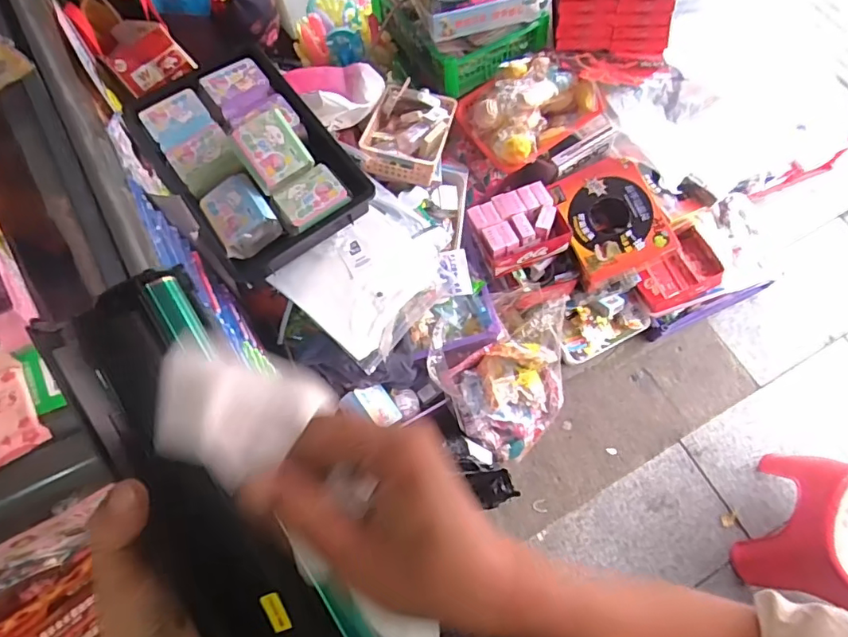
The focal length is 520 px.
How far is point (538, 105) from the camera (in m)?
1.194
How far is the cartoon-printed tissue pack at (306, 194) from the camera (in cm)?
93.6
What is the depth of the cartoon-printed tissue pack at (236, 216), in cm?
94.7
